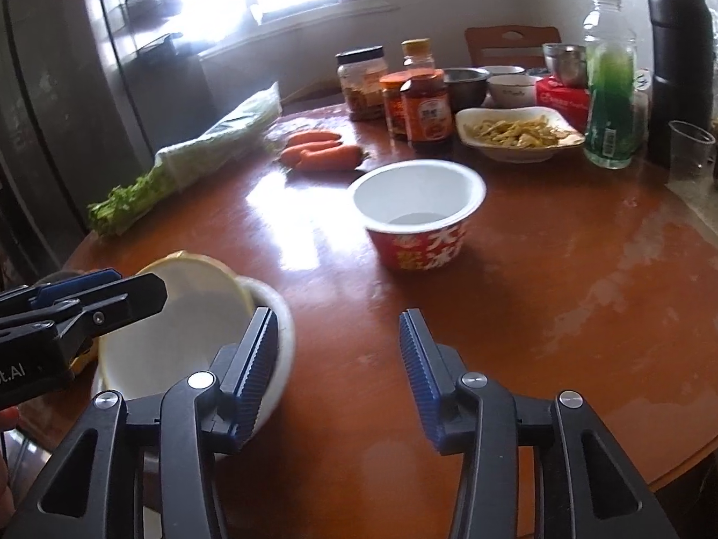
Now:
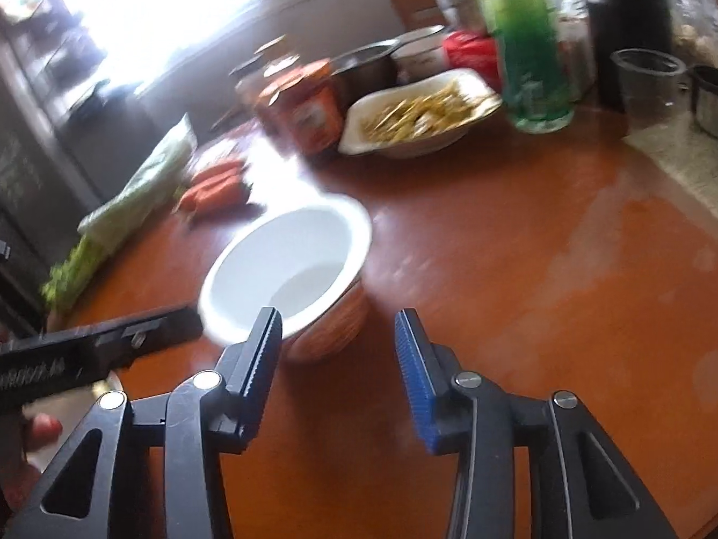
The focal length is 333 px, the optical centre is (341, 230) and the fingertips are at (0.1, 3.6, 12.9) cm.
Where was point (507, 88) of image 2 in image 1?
[589, 129]
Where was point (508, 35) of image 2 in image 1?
[600, 90]
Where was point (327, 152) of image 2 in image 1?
[436, 144]
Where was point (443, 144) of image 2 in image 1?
[536, 159]
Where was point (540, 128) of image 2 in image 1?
[607, 164]
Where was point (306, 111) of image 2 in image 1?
[433, 105]
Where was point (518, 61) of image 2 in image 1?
[606, 111]
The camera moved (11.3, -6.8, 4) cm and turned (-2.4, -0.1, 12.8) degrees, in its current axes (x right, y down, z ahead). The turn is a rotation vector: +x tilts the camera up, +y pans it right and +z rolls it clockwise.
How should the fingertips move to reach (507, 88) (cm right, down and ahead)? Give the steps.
In image 1: (589, 129)
Lens distortion: too large to triangulate
Depth ≈ 25.6 cm
Right of the camera ≈ 15.2 cm
Down from the camera ≈ -13.0 cm
Offset = (right, down, depth) - fingertips = (15.2, -13.0, 25.6) - (0.1, 3.6, 12.9) = (15.1, -16.6, 12.7) cm
Would the fingertips close on that exact spot? no
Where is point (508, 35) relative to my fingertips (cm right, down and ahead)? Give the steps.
In image 1: (600, 90)
Lens distortion: too large to triangulate
Depth ≈ 21.6 cm
Right of the camera ≈ 13.9 cm
Down from the camera ≈ -16.3 cm
Offset = (right, down, depth) - fingertips = (13.9, -16.3, 21.6) - (0.1, 3.6, 12.9) = (13.8, -19.9, 8.7) cm
Would the fingertips close on that exact spot? no
